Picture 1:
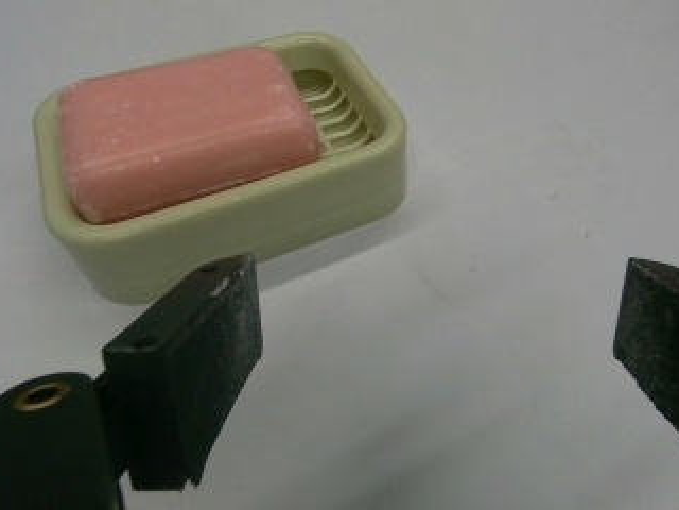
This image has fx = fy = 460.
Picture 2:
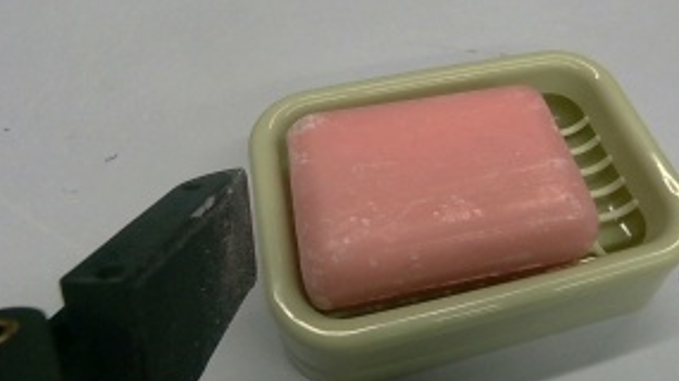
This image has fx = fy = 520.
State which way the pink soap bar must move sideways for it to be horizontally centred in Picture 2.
Left.
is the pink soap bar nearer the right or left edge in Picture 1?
Left.
